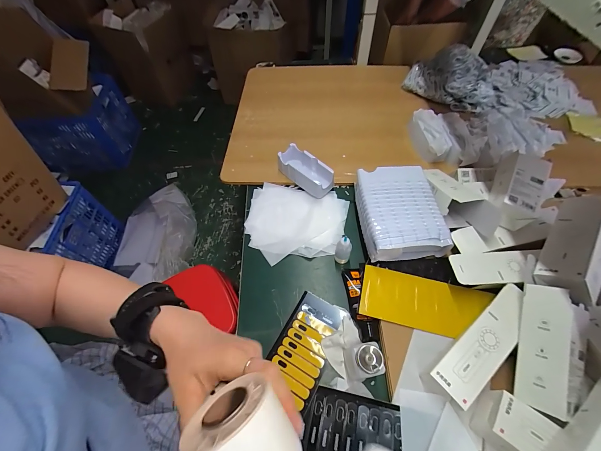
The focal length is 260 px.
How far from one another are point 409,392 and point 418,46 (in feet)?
4.036

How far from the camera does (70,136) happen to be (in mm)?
1485

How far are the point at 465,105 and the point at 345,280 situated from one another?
74.4 centimetres

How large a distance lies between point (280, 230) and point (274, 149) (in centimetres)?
29.2

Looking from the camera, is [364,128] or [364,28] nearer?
[364,128]

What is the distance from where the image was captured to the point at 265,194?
2.394ft

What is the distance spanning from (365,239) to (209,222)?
3.788ft

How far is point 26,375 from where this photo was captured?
0.641 ft

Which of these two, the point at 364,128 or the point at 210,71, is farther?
the point at 210,71

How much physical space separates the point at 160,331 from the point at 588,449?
514 millimetres

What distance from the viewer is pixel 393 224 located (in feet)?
1.804

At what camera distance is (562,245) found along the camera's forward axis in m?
0.474

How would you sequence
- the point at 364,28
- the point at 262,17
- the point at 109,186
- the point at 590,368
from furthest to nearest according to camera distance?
1. the point at 262,17
2. the point at 109,186
3. the point at 364,28
4. the point at 590,368

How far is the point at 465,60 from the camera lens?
2.768 feet

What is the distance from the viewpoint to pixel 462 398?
402mm

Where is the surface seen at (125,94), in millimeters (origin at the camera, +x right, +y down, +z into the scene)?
(-1341, -1006, 2005)

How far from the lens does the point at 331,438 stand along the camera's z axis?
440 mm

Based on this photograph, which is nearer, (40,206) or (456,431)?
(456,431)

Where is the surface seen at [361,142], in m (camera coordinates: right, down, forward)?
(0.191, -0.261, 0.821)

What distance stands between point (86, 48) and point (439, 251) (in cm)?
182.7

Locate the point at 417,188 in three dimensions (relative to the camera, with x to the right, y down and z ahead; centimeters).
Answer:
(27.2, -8.6, 60.8)

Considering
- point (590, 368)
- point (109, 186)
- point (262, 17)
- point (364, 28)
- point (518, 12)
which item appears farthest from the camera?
point (262, 17)

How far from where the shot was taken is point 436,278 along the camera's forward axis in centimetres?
55.7
